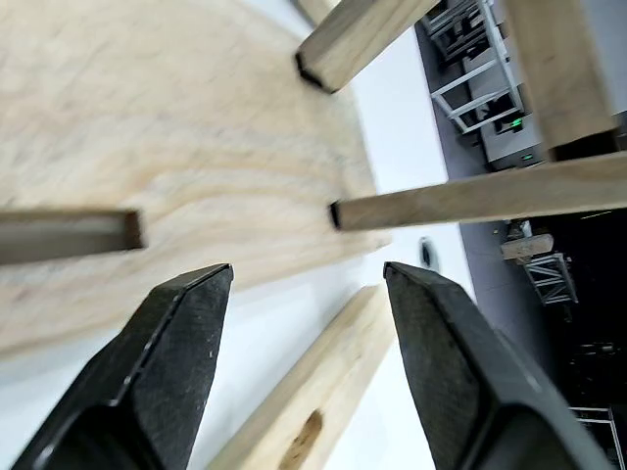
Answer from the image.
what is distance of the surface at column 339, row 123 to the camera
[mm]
about 194 mm
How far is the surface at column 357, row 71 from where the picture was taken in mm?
about 180 mm
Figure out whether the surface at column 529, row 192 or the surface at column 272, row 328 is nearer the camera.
the surface at column 529, row 192
